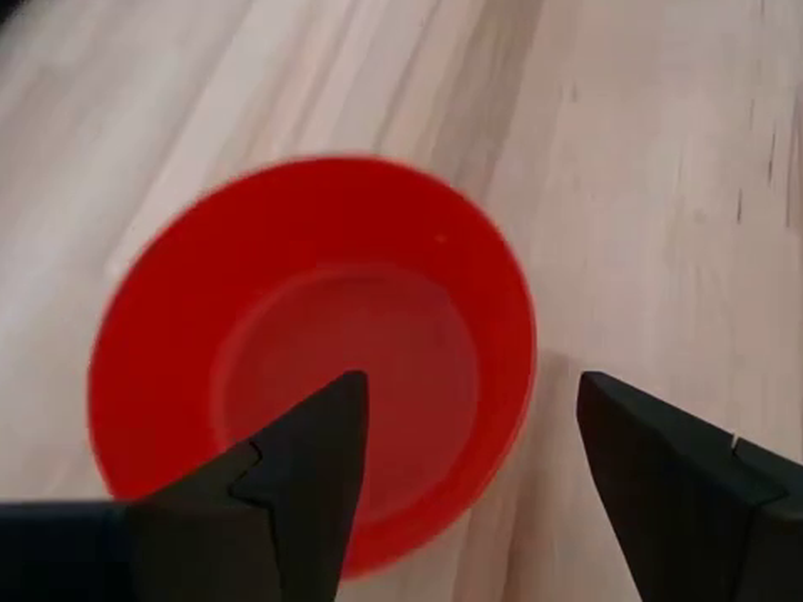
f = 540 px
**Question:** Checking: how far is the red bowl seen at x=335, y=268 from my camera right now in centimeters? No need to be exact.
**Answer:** 20

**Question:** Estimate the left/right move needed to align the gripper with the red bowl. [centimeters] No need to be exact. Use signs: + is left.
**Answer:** 4

